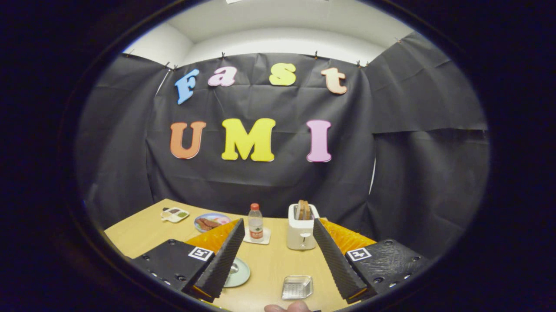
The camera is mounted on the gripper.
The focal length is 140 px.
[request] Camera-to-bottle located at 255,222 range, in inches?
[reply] 18.7 inches.
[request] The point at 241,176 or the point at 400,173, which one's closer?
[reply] The point at 400,173.
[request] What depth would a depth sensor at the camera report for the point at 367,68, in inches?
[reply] 28.2 inches.
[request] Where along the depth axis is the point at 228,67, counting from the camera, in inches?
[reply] 32.3 inches.
